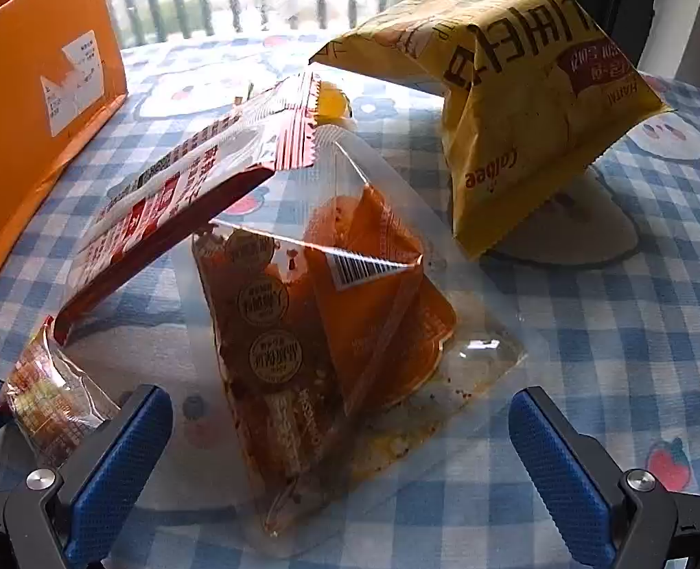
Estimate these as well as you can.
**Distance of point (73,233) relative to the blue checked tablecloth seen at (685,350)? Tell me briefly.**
approx 29.0 centimeters

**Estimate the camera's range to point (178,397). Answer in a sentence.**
Point (178,397) sits about 13.3 centimeters away.

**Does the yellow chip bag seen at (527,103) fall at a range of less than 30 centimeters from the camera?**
yes

